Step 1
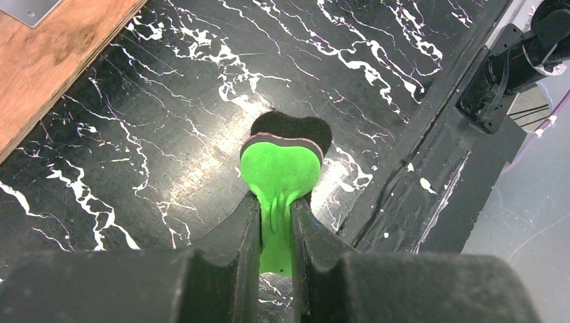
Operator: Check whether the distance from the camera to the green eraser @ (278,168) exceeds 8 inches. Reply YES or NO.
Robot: NO.
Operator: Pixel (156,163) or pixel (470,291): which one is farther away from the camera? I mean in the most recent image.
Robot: Pixel (156,163).
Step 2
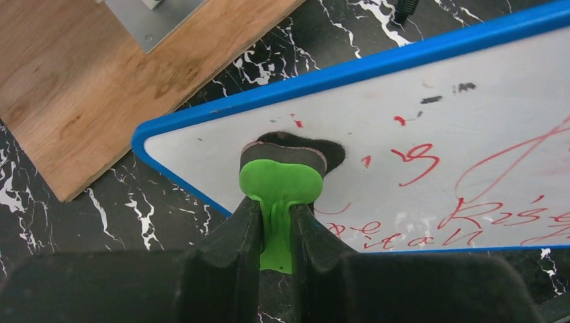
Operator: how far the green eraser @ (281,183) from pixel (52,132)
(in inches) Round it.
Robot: 12 inches.
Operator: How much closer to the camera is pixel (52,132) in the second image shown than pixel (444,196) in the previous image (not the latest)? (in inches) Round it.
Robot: 3 inches.
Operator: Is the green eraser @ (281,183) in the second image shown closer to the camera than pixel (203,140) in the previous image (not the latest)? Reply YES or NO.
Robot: YES.
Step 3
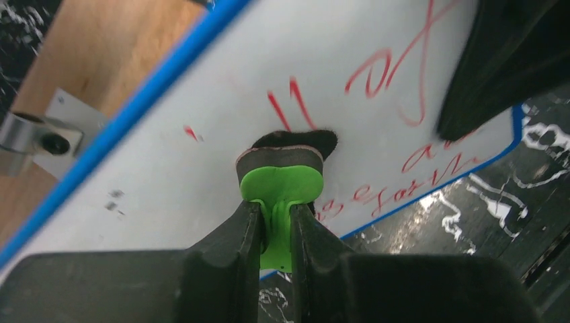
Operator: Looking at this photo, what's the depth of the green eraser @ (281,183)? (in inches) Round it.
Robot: 5 inches.
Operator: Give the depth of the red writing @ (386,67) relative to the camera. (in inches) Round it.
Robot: 4 inches.
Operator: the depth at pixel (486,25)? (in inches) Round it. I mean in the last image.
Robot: 4 inches.
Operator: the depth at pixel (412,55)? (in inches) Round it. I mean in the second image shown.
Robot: 4 inches.
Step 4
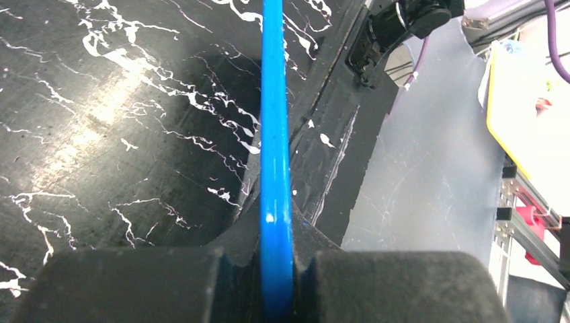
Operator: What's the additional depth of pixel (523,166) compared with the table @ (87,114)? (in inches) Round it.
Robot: 15 inches.
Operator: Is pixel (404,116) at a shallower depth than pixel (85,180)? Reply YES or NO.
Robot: NO.
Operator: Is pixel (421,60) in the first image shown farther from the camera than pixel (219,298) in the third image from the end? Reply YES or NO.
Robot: YES.
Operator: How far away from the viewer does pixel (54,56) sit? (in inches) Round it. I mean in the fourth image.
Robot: 10 inches.
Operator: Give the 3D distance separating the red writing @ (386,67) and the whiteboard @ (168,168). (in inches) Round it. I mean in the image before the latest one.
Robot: 4 inches.
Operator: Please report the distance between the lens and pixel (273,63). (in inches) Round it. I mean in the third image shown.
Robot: 4 inches.
